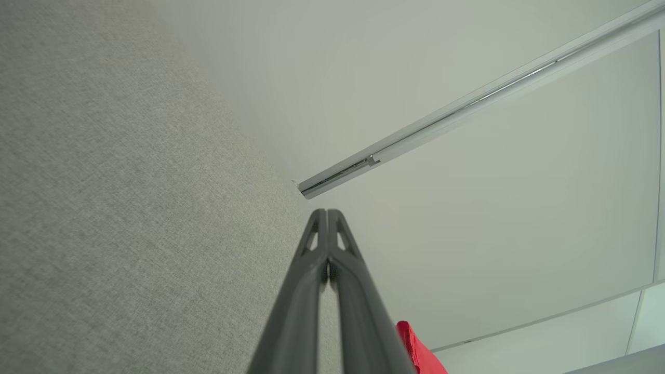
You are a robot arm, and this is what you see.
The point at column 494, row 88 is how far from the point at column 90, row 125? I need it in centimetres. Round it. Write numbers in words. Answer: seventy-nine centimetres
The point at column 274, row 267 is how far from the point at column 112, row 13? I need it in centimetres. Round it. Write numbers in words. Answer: thirty-two centimetres
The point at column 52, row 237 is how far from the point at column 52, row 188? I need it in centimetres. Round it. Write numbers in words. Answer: three centimetres
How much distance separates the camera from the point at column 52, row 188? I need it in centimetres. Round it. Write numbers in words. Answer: fourteen centimetres
